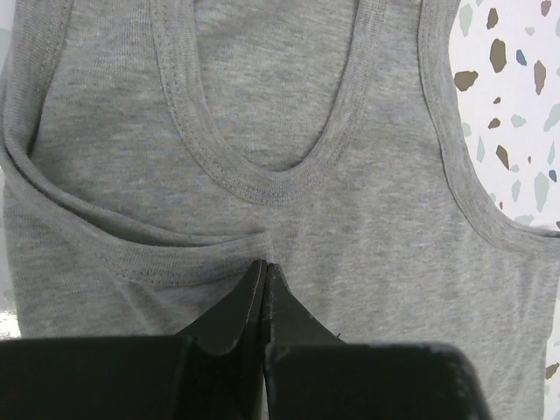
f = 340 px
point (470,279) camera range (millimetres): 212
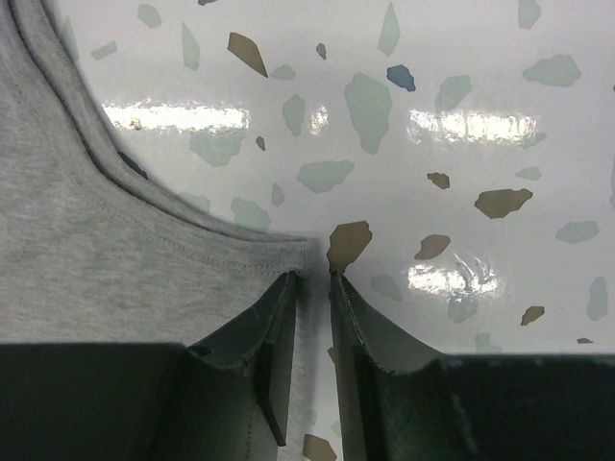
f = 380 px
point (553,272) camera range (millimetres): 141
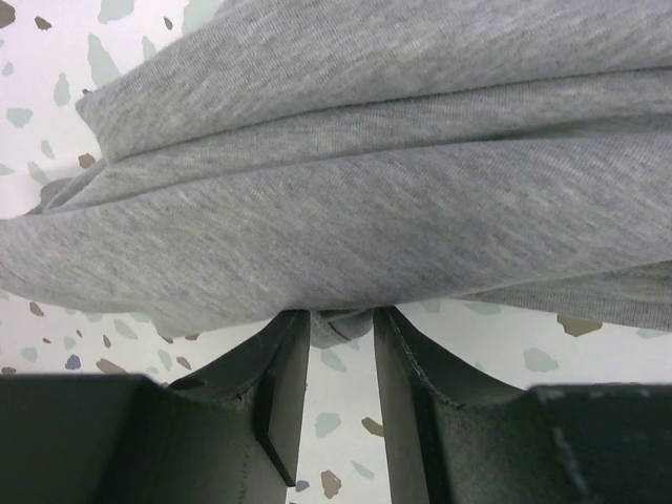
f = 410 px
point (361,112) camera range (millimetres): 111
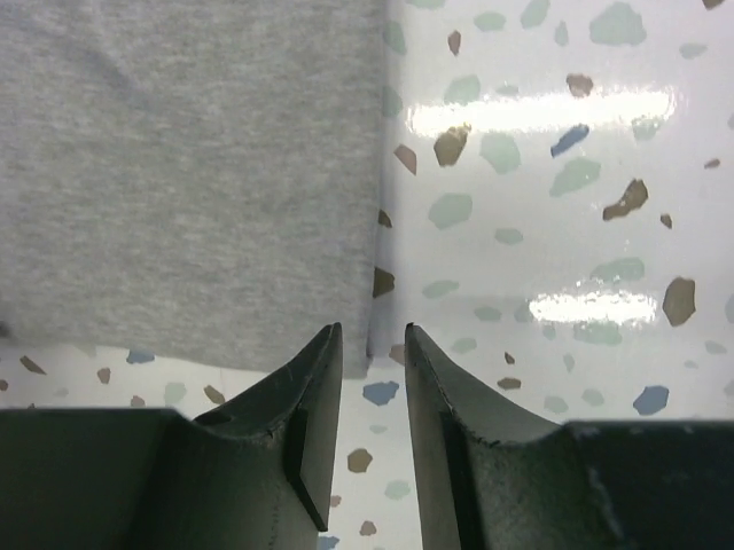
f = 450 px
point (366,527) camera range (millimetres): 243
